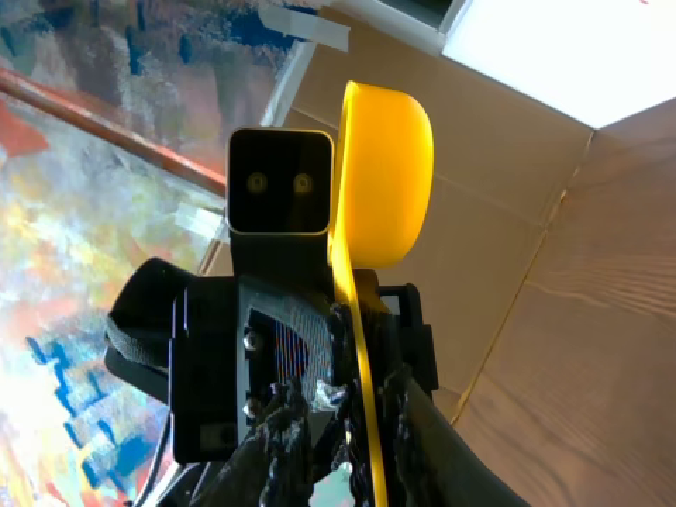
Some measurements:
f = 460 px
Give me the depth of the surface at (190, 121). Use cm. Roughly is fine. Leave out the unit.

91

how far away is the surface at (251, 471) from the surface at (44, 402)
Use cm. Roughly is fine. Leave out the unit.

106

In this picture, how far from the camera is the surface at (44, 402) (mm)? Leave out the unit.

903

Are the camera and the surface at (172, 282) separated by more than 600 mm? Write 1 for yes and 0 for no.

0

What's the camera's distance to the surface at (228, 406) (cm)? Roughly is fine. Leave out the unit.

17

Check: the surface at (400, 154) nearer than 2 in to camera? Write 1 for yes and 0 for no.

0

